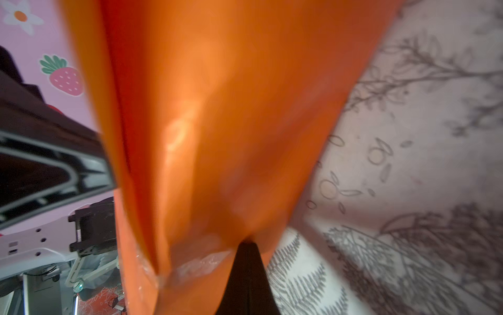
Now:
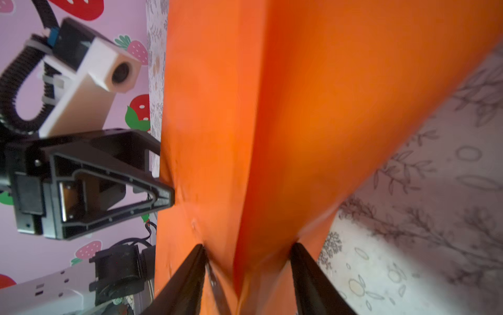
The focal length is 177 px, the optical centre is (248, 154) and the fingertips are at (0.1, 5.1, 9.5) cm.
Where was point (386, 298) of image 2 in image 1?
[364, 191]
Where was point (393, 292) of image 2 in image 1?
[373, 180]
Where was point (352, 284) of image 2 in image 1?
[323, 187]
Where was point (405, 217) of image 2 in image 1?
[397, 58]
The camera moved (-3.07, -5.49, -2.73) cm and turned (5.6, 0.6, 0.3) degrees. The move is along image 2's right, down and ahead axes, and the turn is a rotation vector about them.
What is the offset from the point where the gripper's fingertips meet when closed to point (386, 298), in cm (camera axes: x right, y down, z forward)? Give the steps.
Same point in image 1: (364, 191)
Lens distortion: small
With the camera's turn undone = (364, 191) rotated by (-5.6, -0.6, -0.3) degrees = (365, 209)
Shift in y = 209 - 298 = -89 px
Pixels from centre = 209 - 154 = 55 px
Depth = (focal length × move down - pixels from centre × move ahead) / shift = (177 × (-5.49) - 55 × (-2.73)) / (-89) = (-971.73 - (-150.15)) / (-89) = -821.58 / (-89) = 9.2 cm
Right of the camera ≈ 7.3 cm
Down from the camera ≈ 7.0 cm
From the fingertips = (right, down, depth) - fingertips = (7.3, 7.0, 9.2) - (0.1, 5.1, 9.5) = (7.2, 1.9, -0.3) cm
If I closed now, would that point be between the fingertips? no
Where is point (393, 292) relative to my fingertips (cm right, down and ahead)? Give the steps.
Same point in image 1: (373, 180)
Lens distortion: small, but non-square pixels can throw off triangulation
Estimated depth ≈ 9.7 cm
Right of the camera ≈ 8.0 cm
Down from the camera ≈ 7.1 cm
From the fingertips = (right, down, depth) - fingertips = (8.0, 7.1, 9.7) - (0.1, 5.1, 9.5) = (7.9, 2.0, 0.2) cm
If I closed now, would that point be between the fingertips? no
